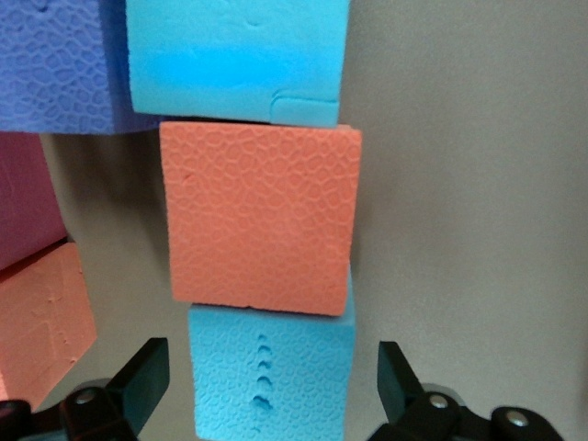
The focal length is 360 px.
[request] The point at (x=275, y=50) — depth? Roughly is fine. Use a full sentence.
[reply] The point at (x=275, y=50) has a depth from the camera of 10cm.
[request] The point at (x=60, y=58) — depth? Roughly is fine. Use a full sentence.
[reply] The point at (x=60, y=58) has a depth from the camera of 10cm.
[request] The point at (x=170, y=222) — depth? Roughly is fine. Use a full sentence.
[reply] The point at (x=170, y=222) has a depth from the camera of 11cm.
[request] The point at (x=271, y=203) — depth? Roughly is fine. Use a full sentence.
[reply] The point at (x=271, y=203) has a depth from the camera of 11cm.
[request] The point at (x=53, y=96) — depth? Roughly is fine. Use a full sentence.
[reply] The point at (x=53, y=96) has a depth from the camera of 10cm.
